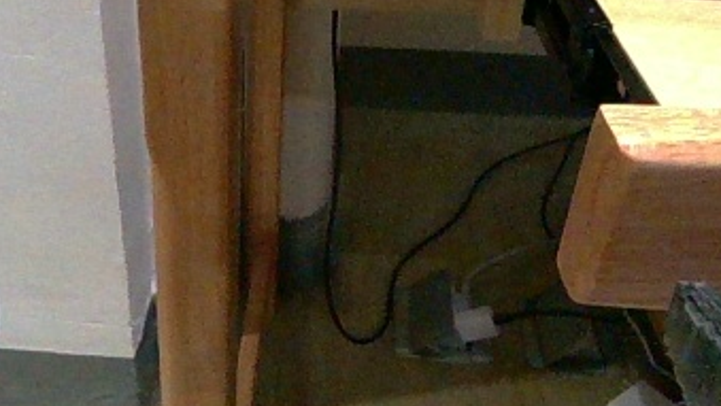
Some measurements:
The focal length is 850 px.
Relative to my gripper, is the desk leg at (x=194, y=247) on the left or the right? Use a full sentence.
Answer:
For alignment with the desk leg at (x=194, y=247), the direction of travel is left.
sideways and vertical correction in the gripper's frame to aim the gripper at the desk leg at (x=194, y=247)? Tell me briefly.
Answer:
You'd move 1.4 in to the left and 6.9 in down.
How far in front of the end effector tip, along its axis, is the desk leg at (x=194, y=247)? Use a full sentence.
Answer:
The approach depth from the fingertips to the desk leg at (x=194, y=247) is about 9.3 in.
